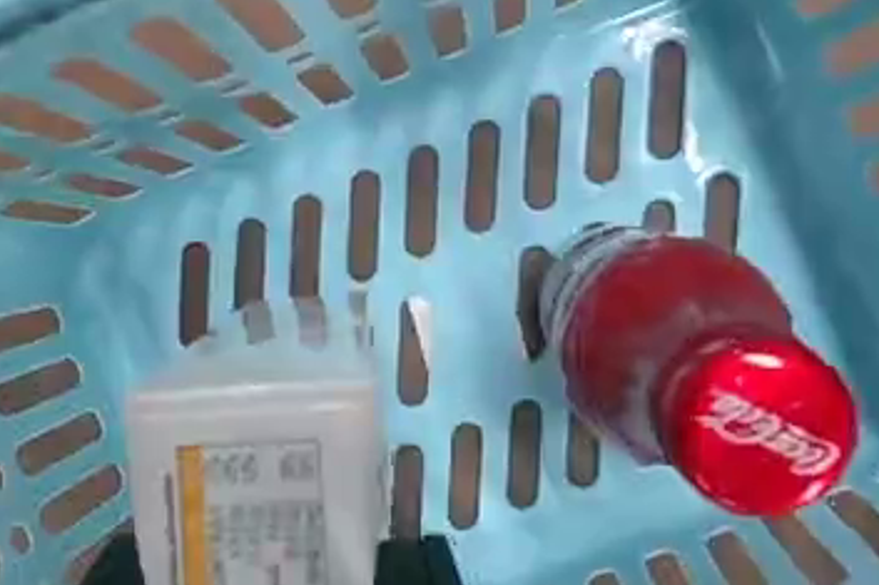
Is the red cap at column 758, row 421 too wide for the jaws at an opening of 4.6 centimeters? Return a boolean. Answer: false
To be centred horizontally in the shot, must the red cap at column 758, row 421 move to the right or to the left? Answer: left
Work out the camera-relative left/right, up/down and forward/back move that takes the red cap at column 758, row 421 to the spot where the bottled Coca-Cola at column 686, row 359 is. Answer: left by 1 centimeter; up by 1 centimeter; forward by 1 centimeter
